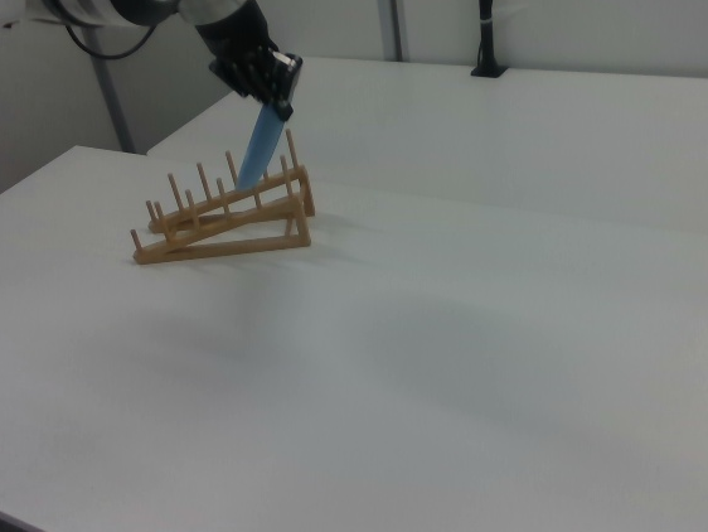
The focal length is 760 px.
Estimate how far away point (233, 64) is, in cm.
91.7
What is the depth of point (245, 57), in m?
0.91
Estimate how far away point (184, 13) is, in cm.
83.4
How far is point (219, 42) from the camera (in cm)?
86.2
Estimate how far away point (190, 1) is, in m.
0.81
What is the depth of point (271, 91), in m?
0.94
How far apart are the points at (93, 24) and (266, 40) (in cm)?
19.8
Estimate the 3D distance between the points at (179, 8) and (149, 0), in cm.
11.9
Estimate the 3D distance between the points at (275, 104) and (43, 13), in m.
0.29
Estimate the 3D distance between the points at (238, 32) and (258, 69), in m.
0.07
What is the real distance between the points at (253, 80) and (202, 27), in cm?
10.5
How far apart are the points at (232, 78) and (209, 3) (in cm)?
15.2
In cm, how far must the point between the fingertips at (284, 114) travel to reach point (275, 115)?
1.4
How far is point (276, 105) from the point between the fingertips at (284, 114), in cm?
3.1
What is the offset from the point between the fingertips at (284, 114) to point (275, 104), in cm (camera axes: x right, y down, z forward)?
-0.7, -0.8, -3.1
